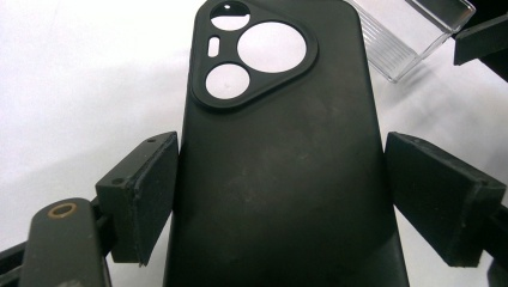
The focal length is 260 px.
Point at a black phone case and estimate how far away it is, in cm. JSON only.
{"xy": [284, 223], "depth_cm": 8.1}
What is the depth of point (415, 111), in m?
0.28
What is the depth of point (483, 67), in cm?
38.7
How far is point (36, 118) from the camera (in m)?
0.15
